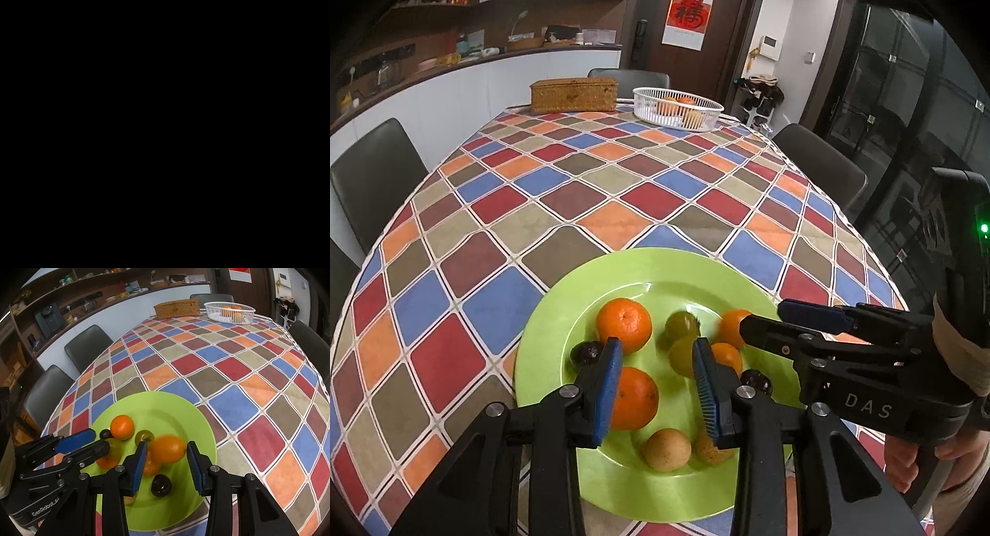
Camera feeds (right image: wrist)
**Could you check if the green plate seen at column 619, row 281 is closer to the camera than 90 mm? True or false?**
false

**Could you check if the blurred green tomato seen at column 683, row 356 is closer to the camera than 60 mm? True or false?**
false

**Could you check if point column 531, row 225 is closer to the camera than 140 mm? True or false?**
false

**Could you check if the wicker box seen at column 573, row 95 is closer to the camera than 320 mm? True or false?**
false

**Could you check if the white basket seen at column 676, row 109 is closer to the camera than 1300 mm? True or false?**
true

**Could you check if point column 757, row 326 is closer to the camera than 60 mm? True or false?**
false

